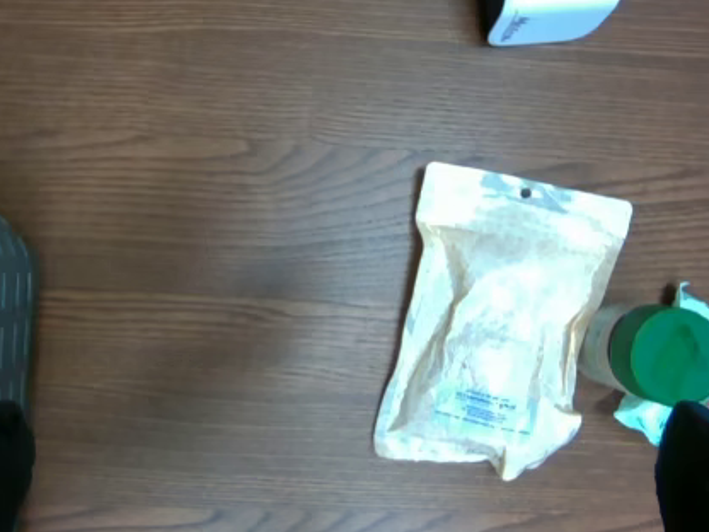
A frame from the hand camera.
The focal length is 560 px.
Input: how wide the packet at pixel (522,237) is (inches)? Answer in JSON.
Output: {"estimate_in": 5.2}
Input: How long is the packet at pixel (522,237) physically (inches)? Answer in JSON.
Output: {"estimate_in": 8.6}
